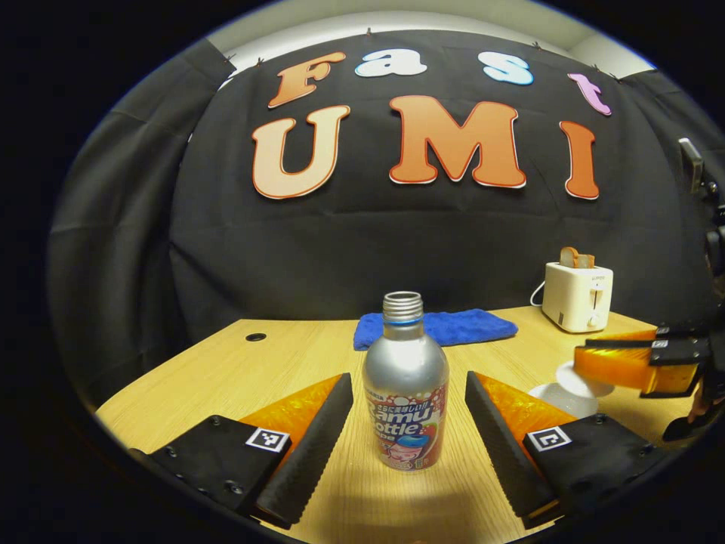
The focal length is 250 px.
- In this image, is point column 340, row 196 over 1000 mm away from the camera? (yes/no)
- no
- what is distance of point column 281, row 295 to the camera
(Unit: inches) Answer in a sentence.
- Along the camera's viewing axis, point column 281, row 295 is 24.2 in out.
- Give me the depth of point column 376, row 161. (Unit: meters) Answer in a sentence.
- From the lens, point column 376, row 161 is about 0.516 m away.
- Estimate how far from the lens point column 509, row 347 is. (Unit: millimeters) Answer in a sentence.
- The camera is separated from point column 509, row 347 by 372 mm.
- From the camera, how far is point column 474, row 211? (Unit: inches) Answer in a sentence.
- Point column 474, row 211 sits 21.2 in from the camera.
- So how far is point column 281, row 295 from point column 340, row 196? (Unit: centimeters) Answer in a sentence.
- The distance separating point column 281, row 295 and point column 340, row 196 is roughly 32.2 cm.
